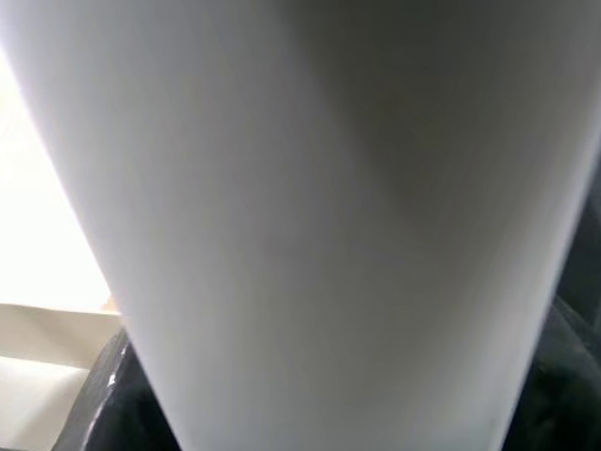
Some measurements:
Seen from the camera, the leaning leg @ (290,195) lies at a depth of 53 millimetres.
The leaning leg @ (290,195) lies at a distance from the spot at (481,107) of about 22 millimetres.
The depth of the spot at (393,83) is 47 millimetres.
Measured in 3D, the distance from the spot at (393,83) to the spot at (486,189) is 18 millimetres.
